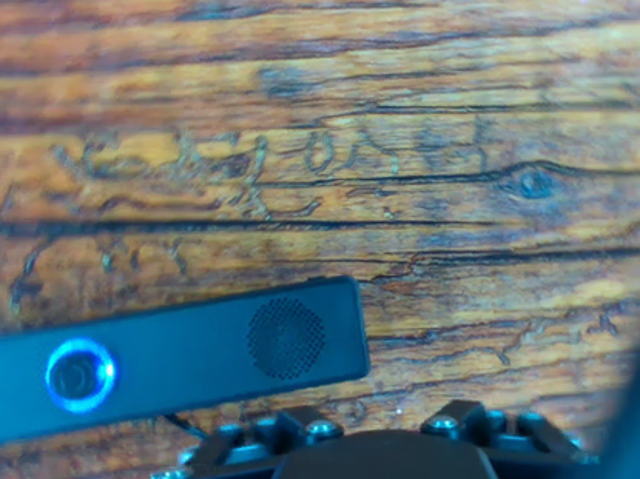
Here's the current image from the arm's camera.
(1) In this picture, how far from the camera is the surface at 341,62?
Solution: About 0.445 m.
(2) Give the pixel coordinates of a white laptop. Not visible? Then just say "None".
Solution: None
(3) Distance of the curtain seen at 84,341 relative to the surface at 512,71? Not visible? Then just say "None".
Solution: None
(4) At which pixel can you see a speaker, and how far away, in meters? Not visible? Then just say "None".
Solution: 196,358, 0.399 m
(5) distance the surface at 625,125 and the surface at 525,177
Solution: About 0.072 m.
